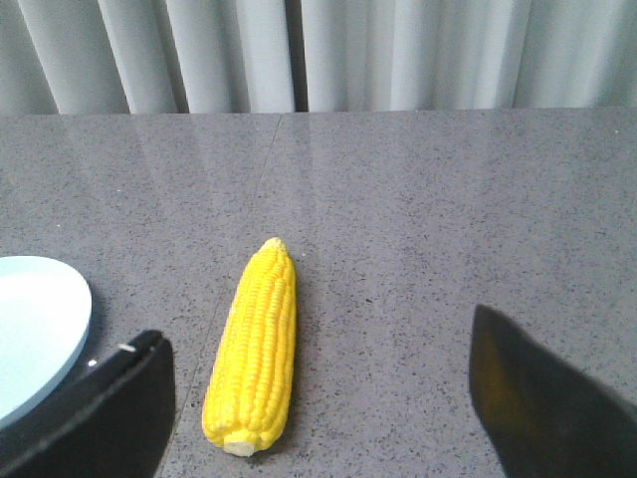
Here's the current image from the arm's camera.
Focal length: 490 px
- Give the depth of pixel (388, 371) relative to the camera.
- Approx. 34.3 centimeters.
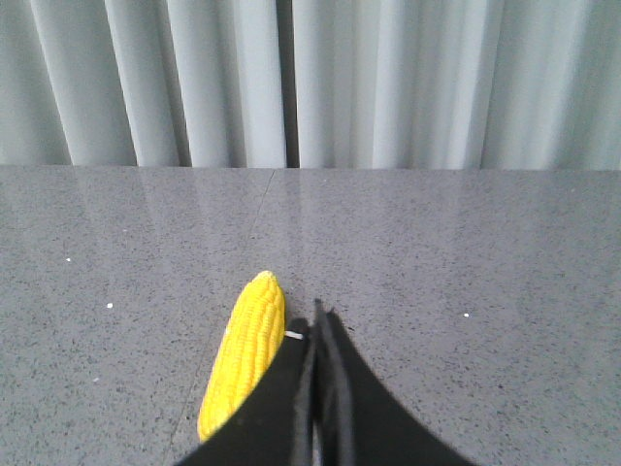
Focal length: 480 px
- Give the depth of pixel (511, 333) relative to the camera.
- Approx. 41.4 centimeters.
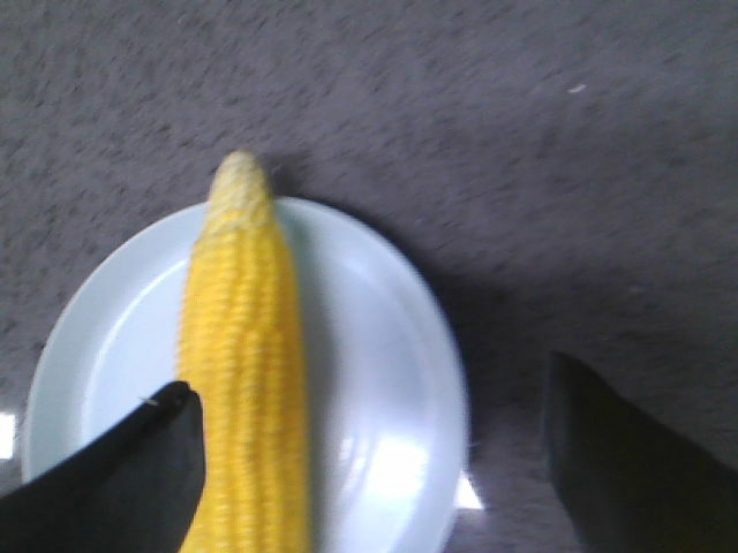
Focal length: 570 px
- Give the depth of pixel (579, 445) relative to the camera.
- Approx. 9.9 centimeters.
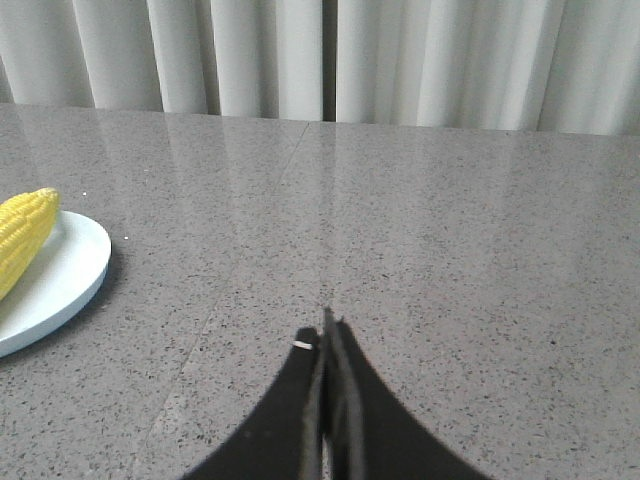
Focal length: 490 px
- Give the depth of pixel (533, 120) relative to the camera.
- Approx. 67.4 centimeters.
